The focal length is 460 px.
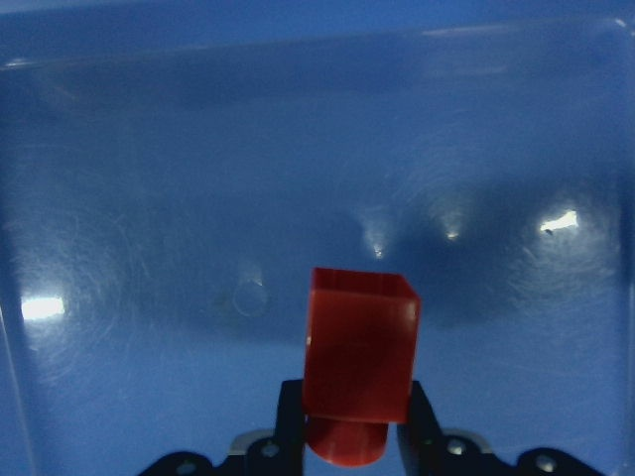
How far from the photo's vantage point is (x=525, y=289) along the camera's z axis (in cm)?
20.5

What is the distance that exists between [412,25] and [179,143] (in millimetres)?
109

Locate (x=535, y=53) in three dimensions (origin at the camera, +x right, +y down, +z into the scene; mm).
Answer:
(90, -78, 192)

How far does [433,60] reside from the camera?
0.192m

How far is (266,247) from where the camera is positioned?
0.201 m

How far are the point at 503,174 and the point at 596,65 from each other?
0.059 meters

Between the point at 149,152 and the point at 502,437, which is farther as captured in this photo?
the point at 502,437

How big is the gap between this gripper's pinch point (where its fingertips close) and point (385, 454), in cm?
7.3

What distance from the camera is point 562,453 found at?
10.5 cm

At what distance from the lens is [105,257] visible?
7.87 inches

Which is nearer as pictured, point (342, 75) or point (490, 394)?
point (342, 75)

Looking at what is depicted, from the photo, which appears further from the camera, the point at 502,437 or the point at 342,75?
the point at 502,437

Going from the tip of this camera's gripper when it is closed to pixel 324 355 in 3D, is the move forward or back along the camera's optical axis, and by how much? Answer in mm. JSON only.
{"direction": "back", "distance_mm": 26}

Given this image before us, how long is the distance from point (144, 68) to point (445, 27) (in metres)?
0.126

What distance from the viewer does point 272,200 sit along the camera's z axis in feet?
0.649

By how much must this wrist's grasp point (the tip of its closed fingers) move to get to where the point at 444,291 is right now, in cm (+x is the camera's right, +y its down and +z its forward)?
(4.3, -3.5, 4.4)

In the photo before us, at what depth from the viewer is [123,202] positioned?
0.646 feet

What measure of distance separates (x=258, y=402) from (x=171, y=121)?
0.427 ft

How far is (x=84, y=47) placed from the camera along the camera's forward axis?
0.183m

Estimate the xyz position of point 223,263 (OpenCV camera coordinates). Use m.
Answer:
(-0.043, 0.011, 0.201)

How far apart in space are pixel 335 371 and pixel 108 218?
124mm

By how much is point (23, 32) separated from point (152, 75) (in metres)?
0.047

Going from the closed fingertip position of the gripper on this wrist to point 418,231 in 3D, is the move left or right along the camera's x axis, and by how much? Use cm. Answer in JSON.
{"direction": "right", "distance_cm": 3.0}

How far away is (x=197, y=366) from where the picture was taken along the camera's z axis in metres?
0.208

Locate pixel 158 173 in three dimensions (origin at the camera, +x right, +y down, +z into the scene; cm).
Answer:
(-7.0, -2.8, 19.5)
